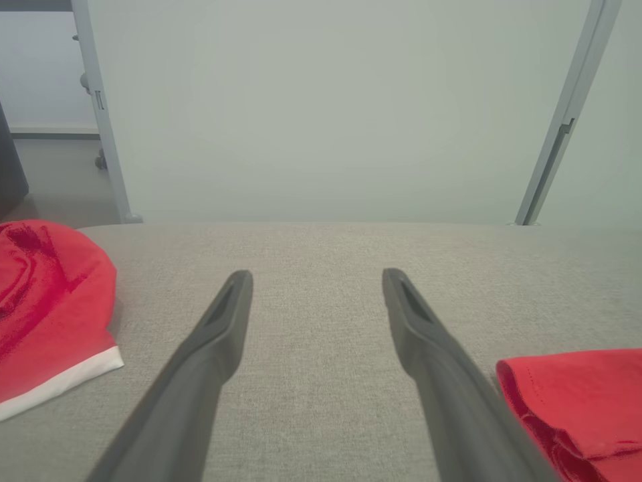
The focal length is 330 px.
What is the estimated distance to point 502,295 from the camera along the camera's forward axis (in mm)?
325

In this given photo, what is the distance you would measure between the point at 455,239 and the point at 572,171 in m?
0.607

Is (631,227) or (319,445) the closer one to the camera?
(319,445)

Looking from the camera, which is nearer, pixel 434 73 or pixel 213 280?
pixel 213 280

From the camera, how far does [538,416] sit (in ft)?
0.649

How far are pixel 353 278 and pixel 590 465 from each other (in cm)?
22.3

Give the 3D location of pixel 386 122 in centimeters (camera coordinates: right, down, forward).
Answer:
(14.1, -25.7, 72.6)

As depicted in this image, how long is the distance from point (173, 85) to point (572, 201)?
99.6cm

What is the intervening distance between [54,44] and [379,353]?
3.161 metres

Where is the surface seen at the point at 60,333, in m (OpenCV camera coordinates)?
(-0.187, 0.066, 0.228)

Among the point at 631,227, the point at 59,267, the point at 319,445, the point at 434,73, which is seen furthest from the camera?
the point at 631,227

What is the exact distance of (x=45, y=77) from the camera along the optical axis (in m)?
2.373

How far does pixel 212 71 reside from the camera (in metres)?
0.656

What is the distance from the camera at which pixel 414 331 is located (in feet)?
0.256

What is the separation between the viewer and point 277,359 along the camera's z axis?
0.793ft

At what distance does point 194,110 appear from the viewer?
27.02 inches

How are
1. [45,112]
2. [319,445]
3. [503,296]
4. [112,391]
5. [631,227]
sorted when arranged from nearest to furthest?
[319,445] → [112,391] → [503,296] → [631,227] → [45,112]

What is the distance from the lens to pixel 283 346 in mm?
254

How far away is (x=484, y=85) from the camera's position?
70.3 centimetres

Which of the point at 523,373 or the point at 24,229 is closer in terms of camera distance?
the point at 523,373

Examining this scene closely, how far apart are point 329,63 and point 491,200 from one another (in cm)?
51.3

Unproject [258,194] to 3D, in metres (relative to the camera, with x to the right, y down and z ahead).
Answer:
(-0.147, -0.108, 0.782)

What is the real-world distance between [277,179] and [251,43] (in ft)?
0.884
